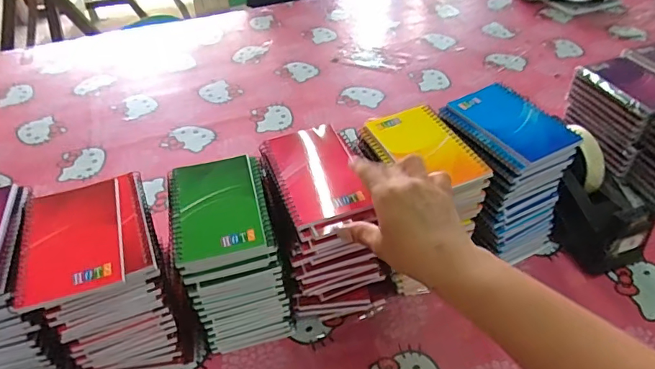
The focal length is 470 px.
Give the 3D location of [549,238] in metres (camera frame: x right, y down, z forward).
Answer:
(0.281, 0.069, 0.595)

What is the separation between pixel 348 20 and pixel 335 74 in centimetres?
26.5

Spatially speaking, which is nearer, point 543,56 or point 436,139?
point 436,139

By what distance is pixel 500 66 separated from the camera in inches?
37.07

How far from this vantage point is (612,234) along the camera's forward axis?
538 mm

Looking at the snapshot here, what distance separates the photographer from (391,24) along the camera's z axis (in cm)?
110.7

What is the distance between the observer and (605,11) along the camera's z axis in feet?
3.63

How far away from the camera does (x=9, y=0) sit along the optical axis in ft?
6.11

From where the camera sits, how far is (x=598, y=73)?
27.20 inches

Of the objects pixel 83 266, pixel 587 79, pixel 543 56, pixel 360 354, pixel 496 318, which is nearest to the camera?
pixel 496 318

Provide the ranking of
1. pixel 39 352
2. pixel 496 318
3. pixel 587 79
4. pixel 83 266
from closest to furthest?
pixel 496 318 < pixel 83 266 < pixel 39 352 < pixel 587 79

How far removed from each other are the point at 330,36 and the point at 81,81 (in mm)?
532

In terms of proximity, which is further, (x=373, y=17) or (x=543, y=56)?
(x=373, y=17)

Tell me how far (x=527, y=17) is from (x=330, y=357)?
0.96 m

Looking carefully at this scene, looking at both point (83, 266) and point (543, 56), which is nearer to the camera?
point (83, 266)

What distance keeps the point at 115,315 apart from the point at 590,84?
27.21 inches

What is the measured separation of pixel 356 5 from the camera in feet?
3.97

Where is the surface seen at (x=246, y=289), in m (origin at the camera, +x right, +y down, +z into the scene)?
(-0.081, 0.104, 0.467)

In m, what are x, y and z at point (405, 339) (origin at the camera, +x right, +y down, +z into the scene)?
(0.087, 0.172, 0.522)

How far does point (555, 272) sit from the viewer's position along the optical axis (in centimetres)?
57.9

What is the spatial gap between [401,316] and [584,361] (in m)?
0.26

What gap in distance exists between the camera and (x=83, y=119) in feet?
2.77

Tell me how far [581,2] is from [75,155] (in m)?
1.12
